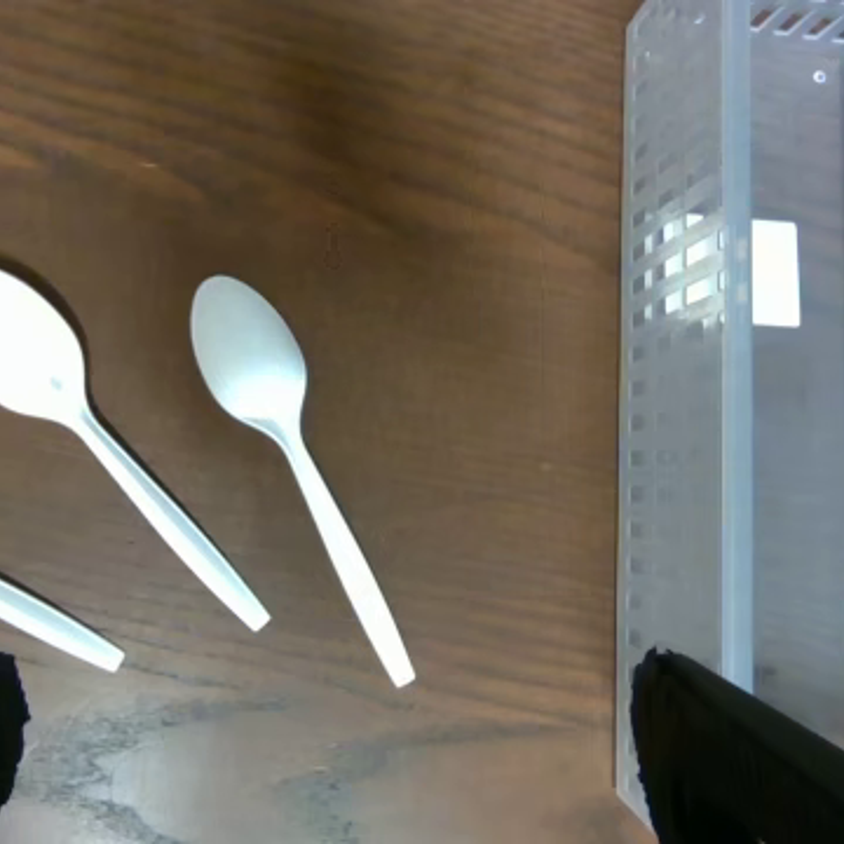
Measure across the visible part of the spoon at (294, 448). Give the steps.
Actual size ≈ 17.0 cm
Edge pixels: (210, 281), (411, 681)
Size in pixels = √((411 - 210)² + (681 - 281)²) = 448 px
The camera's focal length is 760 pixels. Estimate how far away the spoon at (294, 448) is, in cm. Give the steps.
Distance from the camera = focal length · actual size / size in pixels = 760 · 17.0 / 448 = 28.8 cm
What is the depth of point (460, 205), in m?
0.31
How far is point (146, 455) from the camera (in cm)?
28.4
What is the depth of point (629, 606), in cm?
29.0
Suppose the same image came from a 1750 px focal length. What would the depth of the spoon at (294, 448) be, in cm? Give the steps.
Distance from the camera = focal length · actual size / size in pixels = 1750 · 17.0 / 448 = 66.4 cm
